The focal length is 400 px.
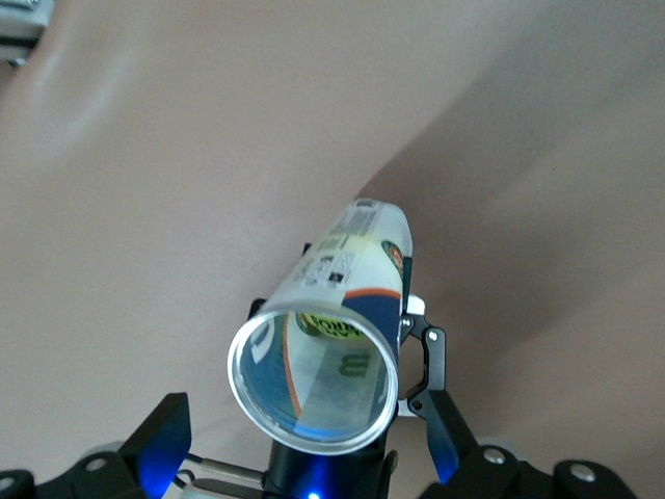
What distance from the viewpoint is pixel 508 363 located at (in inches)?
15.47

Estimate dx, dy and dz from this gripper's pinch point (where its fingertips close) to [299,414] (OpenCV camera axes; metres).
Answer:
(-0.006, 0.019, 0.029)

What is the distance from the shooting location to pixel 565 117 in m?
0.301

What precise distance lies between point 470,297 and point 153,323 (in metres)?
0.346

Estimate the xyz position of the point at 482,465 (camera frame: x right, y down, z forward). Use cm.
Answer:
(3.7, 5.4, 10.0)

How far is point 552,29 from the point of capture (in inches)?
11.08

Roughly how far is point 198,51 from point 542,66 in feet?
0.885

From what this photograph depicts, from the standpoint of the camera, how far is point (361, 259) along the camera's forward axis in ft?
0.678

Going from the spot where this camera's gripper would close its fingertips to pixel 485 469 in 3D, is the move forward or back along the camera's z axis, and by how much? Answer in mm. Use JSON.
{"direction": "back", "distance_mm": 65}

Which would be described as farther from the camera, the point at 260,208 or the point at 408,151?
the point at 260,208

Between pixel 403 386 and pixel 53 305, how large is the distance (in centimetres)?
41.7

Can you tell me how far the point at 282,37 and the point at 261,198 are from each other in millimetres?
135

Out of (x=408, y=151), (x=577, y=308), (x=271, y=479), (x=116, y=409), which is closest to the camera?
(x=271, y=479)

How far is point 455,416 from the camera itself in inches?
4.97

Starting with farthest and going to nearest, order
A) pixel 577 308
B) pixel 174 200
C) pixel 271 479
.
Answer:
pixel 174 200
pixel 577 308
pixel 271 479

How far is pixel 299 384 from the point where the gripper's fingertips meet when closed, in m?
0.041

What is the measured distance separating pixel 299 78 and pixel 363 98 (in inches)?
2.14

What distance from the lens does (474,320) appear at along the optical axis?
0.381 meters

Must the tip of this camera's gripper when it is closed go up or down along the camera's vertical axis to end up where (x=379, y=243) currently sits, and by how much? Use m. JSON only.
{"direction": "up", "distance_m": 0.064}

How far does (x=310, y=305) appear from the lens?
165 millimetres

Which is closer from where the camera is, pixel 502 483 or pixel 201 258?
pixel 502 483

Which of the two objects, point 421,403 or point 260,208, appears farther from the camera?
point 260,208

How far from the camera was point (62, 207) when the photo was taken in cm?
41.7

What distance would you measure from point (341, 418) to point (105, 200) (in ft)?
1.128

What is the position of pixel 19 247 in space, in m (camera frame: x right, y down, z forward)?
(-0.356, -0.004, 0.449)

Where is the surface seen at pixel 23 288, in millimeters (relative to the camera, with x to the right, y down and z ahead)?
(-369, 44, 472)

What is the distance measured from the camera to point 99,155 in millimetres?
385
